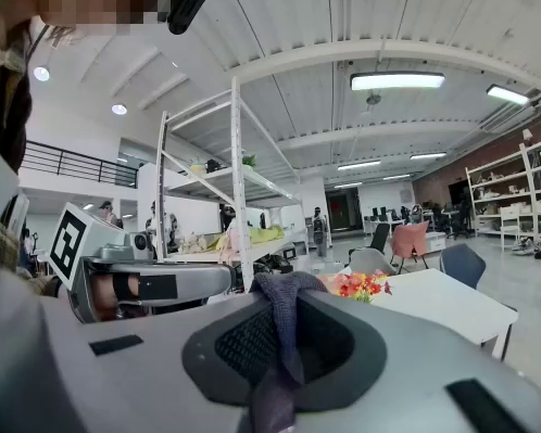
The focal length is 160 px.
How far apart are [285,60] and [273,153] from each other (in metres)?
1.004

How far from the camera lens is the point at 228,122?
101.8 cm

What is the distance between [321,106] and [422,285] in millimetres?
2740

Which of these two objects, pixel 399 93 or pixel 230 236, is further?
pixel 399 93

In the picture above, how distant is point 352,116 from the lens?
2.499m

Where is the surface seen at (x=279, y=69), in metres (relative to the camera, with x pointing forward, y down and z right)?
(1.363, -1.533, 0.060)

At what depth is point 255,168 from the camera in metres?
2.020

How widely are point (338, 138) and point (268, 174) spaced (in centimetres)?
183.7

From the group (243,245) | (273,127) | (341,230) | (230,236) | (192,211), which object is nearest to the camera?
(243,245)

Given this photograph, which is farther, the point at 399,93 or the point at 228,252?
the point at 399,93

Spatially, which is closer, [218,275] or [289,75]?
[218,275]

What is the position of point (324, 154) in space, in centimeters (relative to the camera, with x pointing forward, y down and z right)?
(413.2, -169.2, 144.5)

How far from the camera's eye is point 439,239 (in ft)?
8.448

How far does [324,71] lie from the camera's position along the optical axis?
5.106ft

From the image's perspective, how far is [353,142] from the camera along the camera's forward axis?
341.1cm

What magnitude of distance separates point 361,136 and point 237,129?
122.43 inches

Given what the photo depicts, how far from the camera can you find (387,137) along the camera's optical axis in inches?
123.94

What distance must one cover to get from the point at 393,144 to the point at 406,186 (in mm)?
2121

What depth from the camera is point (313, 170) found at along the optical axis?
502.5cm

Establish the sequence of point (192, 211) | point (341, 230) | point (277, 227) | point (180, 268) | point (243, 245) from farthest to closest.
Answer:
point (341, 230)
point (192, 211)
point (277, 227)
point (243, 245)
point (180, 268)

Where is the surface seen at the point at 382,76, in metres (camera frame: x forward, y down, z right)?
(1.168, -1.508, 1.166)

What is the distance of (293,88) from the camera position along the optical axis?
1890 millimetres

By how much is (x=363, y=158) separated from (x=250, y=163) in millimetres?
4856
